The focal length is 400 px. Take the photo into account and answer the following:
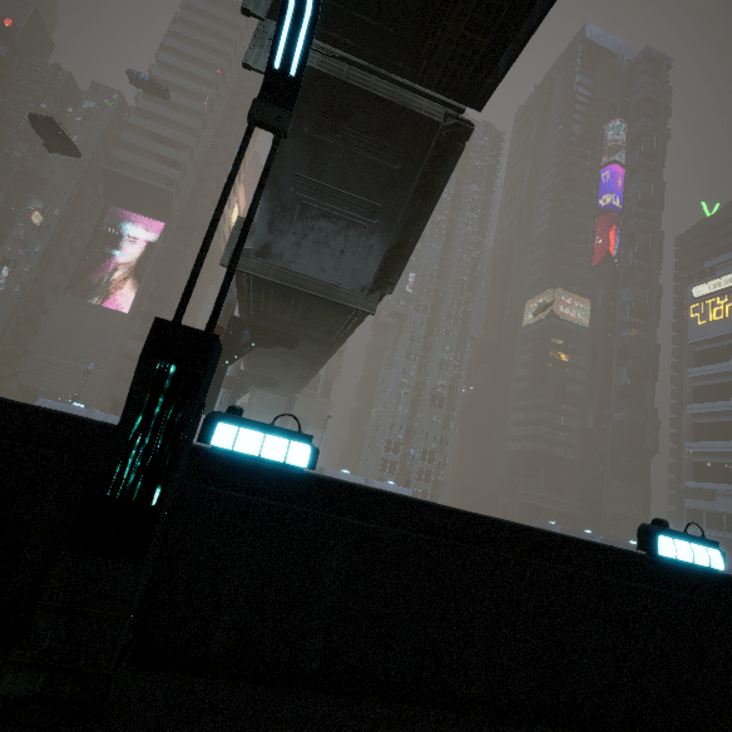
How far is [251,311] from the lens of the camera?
60.9 feet

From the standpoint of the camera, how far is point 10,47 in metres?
54.7

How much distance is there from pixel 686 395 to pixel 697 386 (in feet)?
14.2

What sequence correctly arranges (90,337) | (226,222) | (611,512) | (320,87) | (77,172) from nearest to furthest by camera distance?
1. (320,87)
2. (90,337)
3. (77,172)
4. (611,512)
5. (226,222)

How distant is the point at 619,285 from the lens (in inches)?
3111

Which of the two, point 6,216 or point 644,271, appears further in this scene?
point 644,271

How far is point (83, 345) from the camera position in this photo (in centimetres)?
5076

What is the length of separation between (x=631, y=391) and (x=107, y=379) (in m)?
82.4

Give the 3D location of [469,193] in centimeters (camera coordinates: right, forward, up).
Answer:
(1949, 7632, 3273)

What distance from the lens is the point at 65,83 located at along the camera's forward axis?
58.2m

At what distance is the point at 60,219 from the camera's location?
5491 centimetres

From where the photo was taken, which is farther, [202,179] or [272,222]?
[202,179]

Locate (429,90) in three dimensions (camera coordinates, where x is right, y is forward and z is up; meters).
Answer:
(1.65, 10.50, 7.24)

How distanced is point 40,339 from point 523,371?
259 feet

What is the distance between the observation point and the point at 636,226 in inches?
3134

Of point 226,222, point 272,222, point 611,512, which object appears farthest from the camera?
point 226,222

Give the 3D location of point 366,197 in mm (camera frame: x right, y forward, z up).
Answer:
(1, 12027, 5087)

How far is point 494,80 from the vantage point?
8.41 m

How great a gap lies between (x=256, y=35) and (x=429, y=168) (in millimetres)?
5313

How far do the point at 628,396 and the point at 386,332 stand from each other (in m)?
43.9

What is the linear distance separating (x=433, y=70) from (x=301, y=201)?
17.0 ft

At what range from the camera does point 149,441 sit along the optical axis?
12.0 ft

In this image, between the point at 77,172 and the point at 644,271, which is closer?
the point at 77,172
